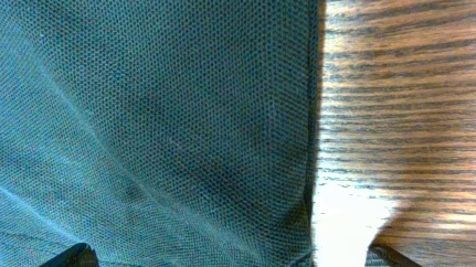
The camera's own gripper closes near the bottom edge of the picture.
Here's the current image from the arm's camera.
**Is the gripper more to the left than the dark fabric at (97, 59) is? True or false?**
false

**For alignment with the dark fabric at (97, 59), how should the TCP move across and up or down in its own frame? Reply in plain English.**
The in-plane displacement from the gripper axis to the dark fabric at (97, 59) amounts to 32 millimeters left and 52 millimeters up.

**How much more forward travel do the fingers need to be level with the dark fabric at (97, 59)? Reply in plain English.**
The remaining forward travel before the fingers are even with the dark fabric at (97, 59) is 13 millimeters.

